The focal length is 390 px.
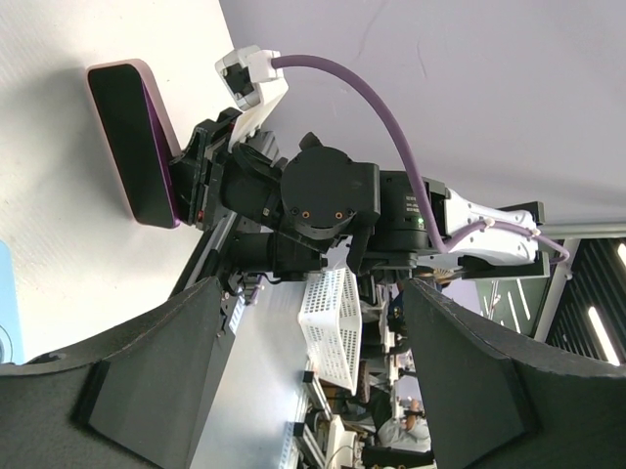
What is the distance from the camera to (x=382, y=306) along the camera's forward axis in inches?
131.13

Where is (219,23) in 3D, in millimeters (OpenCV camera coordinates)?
(-148, -335, 588)

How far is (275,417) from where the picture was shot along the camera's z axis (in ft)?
2.450

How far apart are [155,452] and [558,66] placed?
770 millimetres

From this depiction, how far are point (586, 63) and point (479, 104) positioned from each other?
0.165 m

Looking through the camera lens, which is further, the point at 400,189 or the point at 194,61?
the point at 194,61

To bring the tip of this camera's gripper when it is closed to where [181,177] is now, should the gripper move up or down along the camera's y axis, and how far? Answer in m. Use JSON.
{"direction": "up", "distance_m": 0.073}

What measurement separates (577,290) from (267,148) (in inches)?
185.25

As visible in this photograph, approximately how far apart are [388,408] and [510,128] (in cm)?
392.1

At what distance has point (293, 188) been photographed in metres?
0.257

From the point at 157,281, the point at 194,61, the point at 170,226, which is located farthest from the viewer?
the point at 194,61

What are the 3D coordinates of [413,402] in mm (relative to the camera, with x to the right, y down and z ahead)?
(1050, 1734, 4101)

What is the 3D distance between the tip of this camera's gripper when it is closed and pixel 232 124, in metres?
0.224

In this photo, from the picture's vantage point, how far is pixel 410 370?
12.614 feet

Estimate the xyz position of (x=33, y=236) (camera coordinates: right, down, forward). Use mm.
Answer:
(-211, -3, 284)

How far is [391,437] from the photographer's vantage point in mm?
3933

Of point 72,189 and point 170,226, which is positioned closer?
point 72,189

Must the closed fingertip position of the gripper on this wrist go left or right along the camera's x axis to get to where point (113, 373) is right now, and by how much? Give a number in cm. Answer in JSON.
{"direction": "left", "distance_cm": 3.6}

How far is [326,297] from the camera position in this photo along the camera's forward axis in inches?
35.76

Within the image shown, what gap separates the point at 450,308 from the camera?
0.353 feet

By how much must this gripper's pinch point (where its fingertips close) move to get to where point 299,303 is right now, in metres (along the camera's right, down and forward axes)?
(-0.036, 0.135, 0.782)

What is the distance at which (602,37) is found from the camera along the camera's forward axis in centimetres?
58.8

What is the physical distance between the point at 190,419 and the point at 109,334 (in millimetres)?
42

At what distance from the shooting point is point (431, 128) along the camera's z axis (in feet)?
2.429

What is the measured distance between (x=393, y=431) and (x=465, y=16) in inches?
162.32

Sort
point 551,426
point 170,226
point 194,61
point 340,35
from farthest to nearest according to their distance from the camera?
point 340,35, point 194,61, point 170,226, point 551,426

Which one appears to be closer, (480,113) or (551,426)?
(551,426)
